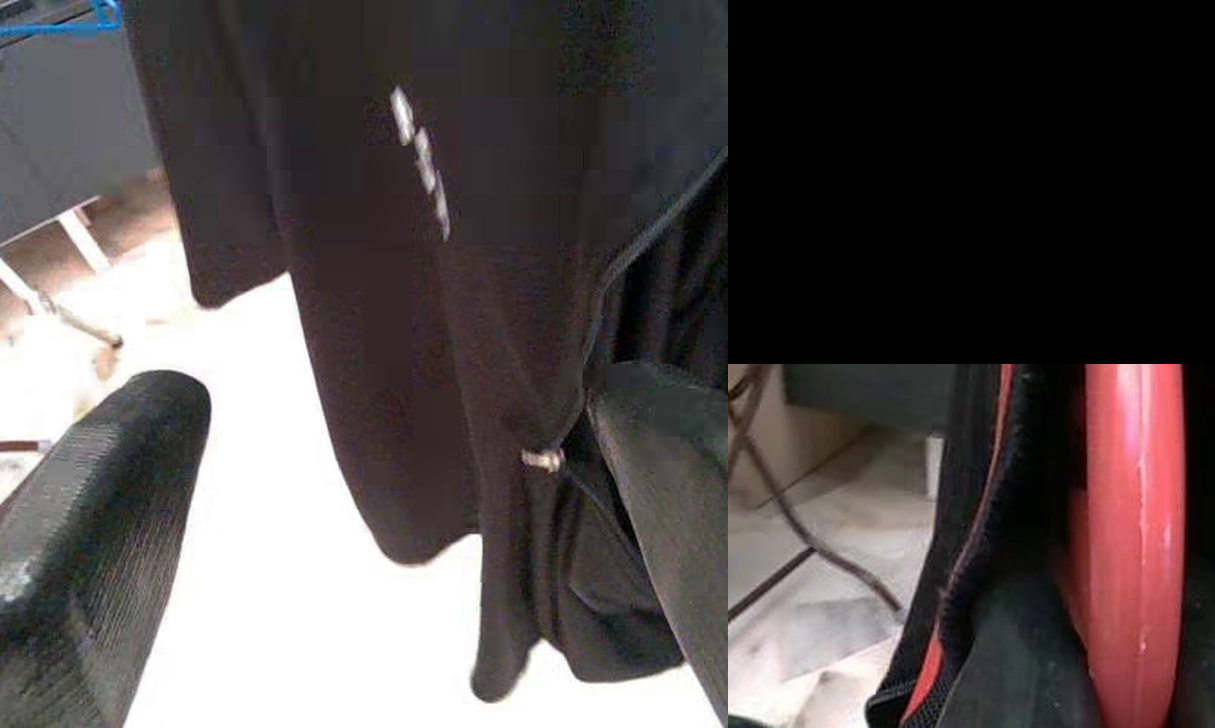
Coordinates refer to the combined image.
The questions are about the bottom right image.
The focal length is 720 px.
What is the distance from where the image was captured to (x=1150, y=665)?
0.062 metres

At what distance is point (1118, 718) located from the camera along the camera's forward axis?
0.206 feet

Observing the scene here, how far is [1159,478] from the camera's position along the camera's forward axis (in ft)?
0.213

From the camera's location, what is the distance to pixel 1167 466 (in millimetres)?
65

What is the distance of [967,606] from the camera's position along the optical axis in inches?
3.18

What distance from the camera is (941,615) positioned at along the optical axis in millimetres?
83

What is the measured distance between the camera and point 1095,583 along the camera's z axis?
0.065 metres

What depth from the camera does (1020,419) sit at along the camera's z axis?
7.8 cm
